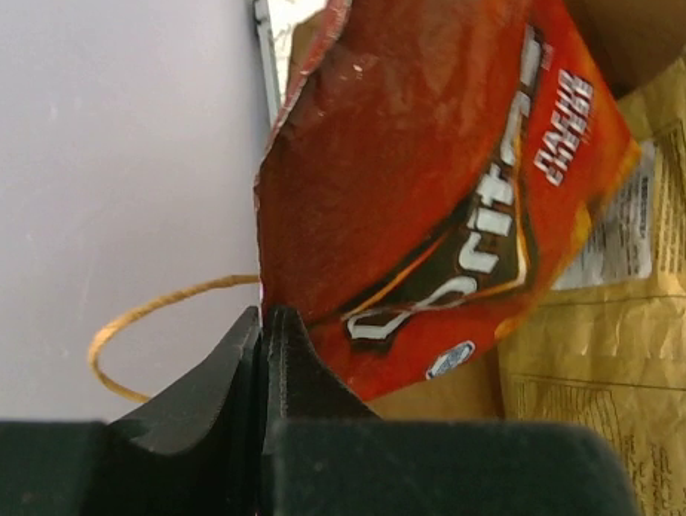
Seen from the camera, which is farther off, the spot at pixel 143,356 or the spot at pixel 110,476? Comparing the spot at pixel 143,356 with the spot at pixel 110,476, the object at greater depth is the spot at pixel 143,356.
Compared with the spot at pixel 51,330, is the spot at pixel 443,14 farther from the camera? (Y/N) N
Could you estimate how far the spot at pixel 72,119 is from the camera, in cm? The spot at pixel 72,119 has a depth from the camera of 38.8 cm.
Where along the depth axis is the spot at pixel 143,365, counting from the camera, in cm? The depth of the spot at pixel 143,365 is 40.8 cm.
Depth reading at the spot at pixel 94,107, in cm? Measured from the camera, the spot at pixel 94,107 is 40.7 cm away.
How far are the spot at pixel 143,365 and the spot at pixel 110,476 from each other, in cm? A string stretched from the spot at pixel 143,365 to the spot at pixel 110,476 would measure 40.2 cm.
